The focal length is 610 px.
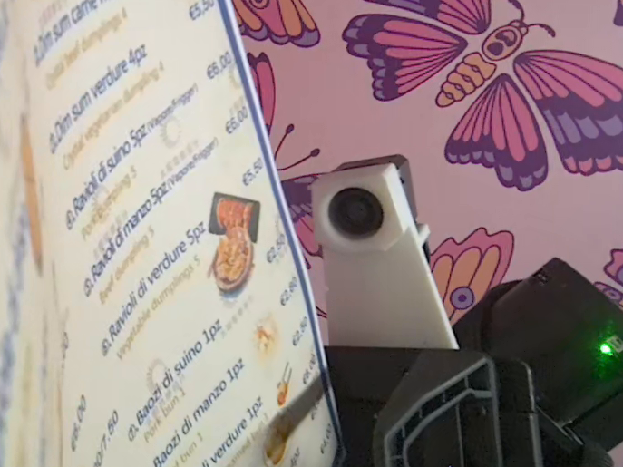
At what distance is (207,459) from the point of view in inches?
7.38

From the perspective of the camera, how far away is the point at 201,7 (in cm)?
17.2

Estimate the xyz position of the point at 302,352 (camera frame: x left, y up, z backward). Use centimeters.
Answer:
(0.5, -4.0, -23.8)

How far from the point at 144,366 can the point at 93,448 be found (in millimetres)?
25

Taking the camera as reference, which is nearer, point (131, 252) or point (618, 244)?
point (131, 252)

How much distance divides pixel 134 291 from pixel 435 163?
21.55 inches

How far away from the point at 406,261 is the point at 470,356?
0.141ft

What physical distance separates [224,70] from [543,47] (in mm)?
529

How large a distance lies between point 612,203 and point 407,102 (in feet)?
0.608

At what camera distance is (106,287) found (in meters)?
0.136

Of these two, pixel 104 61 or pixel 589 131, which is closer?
pixel 104 61

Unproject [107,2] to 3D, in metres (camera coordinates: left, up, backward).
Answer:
(0.043, 0.047, -0.127)

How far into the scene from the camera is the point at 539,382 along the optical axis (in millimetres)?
345

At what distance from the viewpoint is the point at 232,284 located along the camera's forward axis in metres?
0.189

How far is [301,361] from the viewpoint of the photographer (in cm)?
23.9

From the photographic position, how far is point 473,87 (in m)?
0.659

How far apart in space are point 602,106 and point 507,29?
0.324 ft

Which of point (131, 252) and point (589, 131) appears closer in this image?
point (131, 252)

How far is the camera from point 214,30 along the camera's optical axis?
0.582 feet

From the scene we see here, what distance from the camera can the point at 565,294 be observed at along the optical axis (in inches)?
13.76

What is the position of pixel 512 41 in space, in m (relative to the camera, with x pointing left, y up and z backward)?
(-0.162, 0.161, -0.653)
